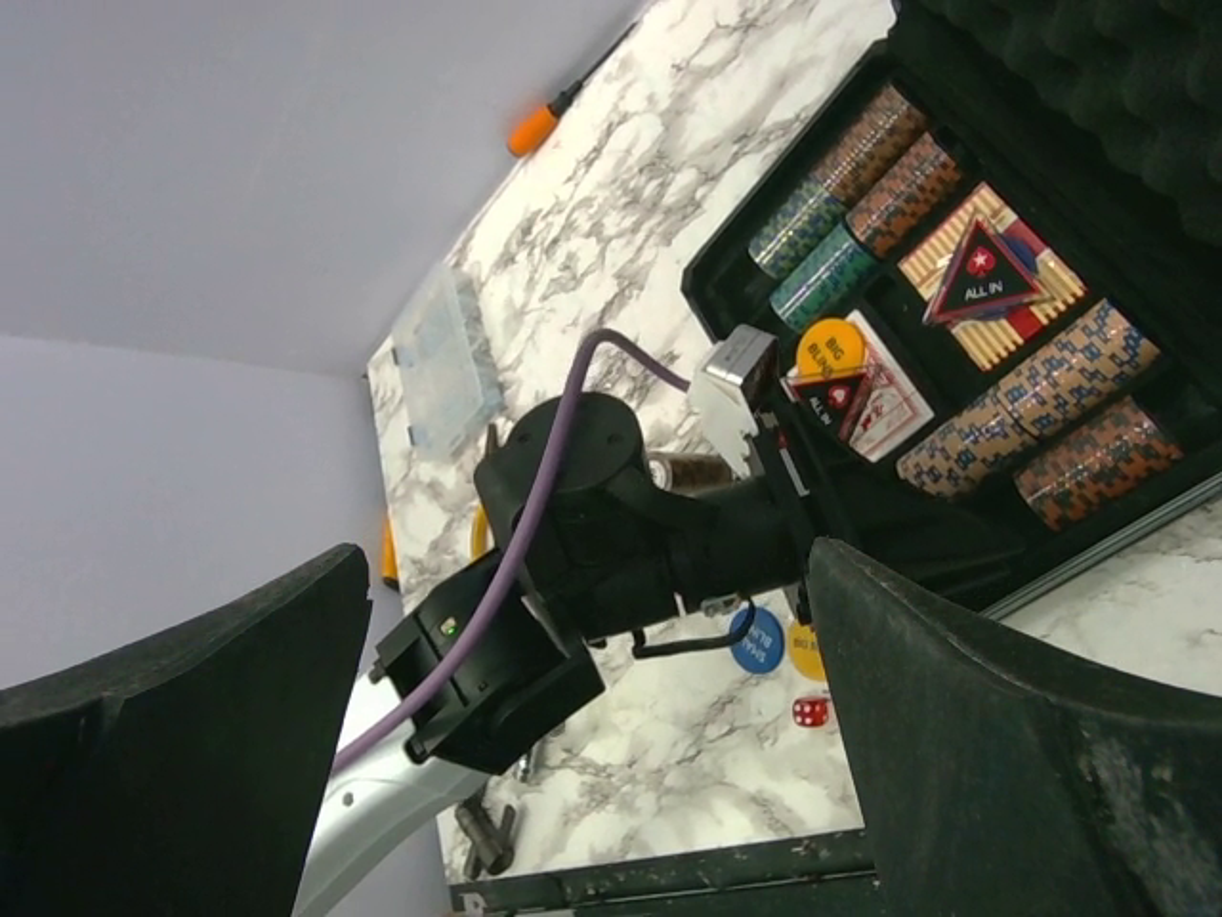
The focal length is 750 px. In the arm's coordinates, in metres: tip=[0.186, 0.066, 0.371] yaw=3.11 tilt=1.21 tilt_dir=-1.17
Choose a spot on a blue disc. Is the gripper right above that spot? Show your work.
Blue disc: at (760, 650)
Going straight down, the gripper lands at: (1107, 561)
Gap right in the picture ≈ -0.239 m
Gap up in the picture ≈ -0.060 m
Picture right, in the arm's axes = (cos(yaw), sin(yaw)) = (cos(3.11), sin(3.11)) = (-1.000, 0.032)
Picture up, in the arm's axes = (-sin(yaw), cos(yaw)) = (-0.032, -1.000)
Move = gap right · picture right + gap up · picture up = -0.239 · (-1.000, 0.032) + (-0.060) · (-0.032, -1.000) = (0.241, 0.052) m
Target = tip + move = (0.186, 0.066) + (0.241, 0.052) = (0.427, 0.118) m
Distance to move = √(0.241² + 0.052²) = 0.247 m
Lined up (within 0.02 m)? 0.247 ≥ 0.02, so no
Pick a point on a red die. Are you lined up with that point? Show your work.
Red die: at (812, 711)
Going straight down, the gripper lands at: (1107, 561)
Gap right in the picture ≈ -0.189 m
Gap up in the picture ≈ -0.096 m
Picture right, in the arm's axes = (cos(yaw), sin(yaw)) = (cos(3.11), sin(3.11)) = (-1.000, 0.032)
Picture up, in the arm's axes = (-sin(yaw), cos(yaw)) = (-0.032, -1.000)
Move = gap right · picture right + gap up · picture up = -0.189 · (-1.000, 0.032) + (-0.096) · (-0.032, -1.000) = (0.192, 0.090) m
Target = tip + move = (0.186, 0.066) + (0.192, 0.090) = (0.378, 0.156) m
Distance to move = √(0.192² + 0.090²) = 0.212 m
Lined up (within 0.02 m)? 0.212 ≥ 0.02, so no
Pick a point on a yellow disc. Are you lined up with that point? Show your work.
Yellow disc: at (833, 342)
Going straight down, the gripper lands at: (1107, 561)
Gap right in the picture ≈ -0.144 m
Gap up in the picture ≈ 0.145 m
Picture right, in the arm's axes = (cos(yaw), sin(yaw)) = (cos(3.11), sin(3.11)) = (-1.000, 0.032)
Picture up, in the arm's axes = (-sin(yaw), cos(yaw)) = (-0.032, -1.000)
Move = gap right · picture right + gap up · picture up = -0.144 · (-1.000, 0.032) + 0.145 · (-0.032, -1.000) = (0.139, -0.150) m
Target = tip + move = (0.186, 0.066) + (0.139, -0.150) = (0.325, -0.084) m
Distance to move = √(0.139² + (-0.150)²) = 0.205 m
Lined up (within 0.02 m)? 0.205 ≥ 0.02, so no
